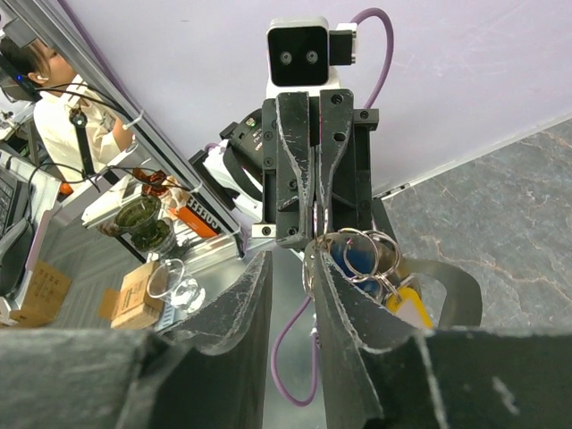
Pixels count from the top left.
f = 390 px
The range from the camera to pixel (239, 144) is thirteen inches.
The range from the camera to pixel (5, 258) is twenty inches.
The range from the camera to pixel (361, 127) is eleven inches.
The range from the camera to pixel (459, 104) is twenty-eight inches.
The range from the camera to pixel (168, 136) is twenty-nine inches.
